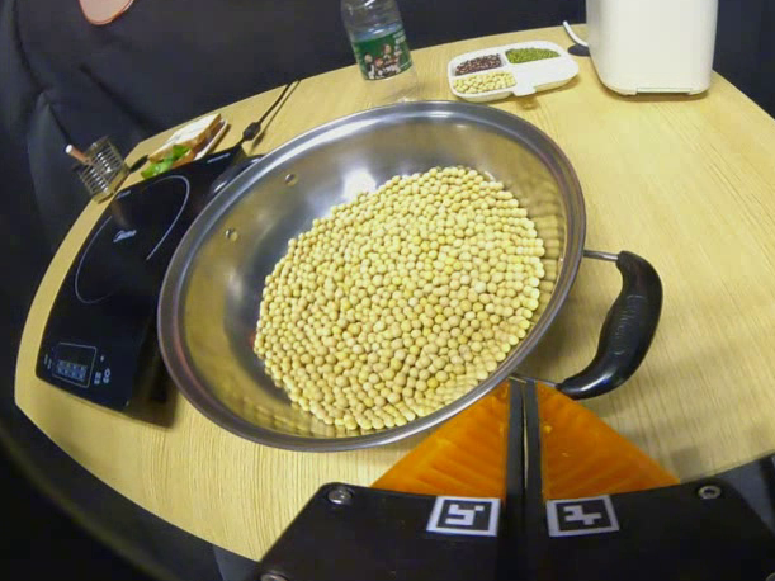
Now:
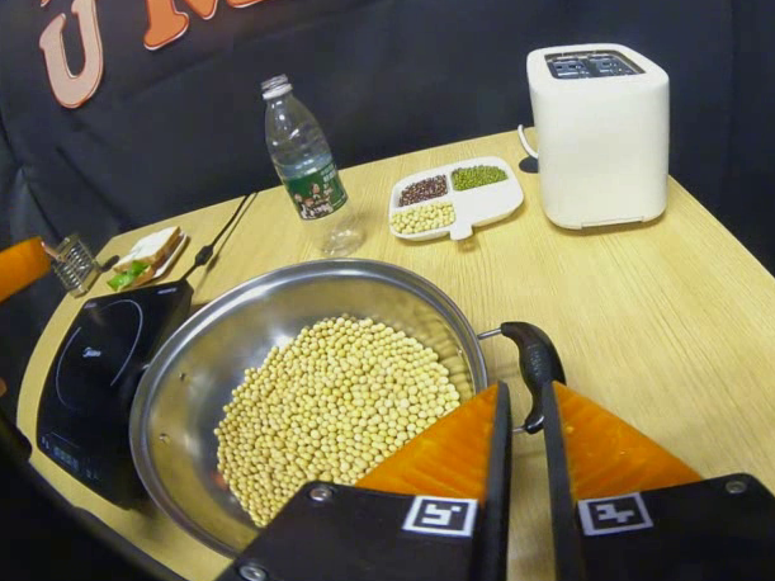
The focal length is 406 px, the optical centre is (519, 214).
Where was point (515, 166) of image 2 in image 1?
[565, 50]
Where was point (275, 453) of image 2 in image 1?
[341, 284]
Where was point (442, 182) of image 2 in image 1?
[496, 58]
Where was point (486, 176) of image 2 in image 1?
[540, 54]
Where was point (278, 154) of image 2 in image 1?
[351, 19]
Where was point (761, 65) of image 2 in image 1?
out of view
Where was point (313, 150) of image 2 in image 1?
[385, 18]
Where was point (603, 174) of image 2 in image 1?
[657, 49]
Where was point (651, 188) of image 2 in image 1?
[699, 66]
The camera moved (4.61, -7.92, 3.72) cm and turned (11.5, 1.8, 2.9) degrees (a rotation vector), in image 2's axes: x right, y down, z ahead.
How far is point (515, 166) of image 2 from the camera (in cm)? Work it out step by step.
Match in image 1: (565, 50)
Lens distortion: too large to triangulate
Estimated depth: about 56.7 cm
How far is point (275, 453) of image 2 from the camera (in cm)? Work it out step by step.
Match in image 1: (341, 284)
Lens distortion: too large to triangulate
Estimated depth: about 19.5 cm
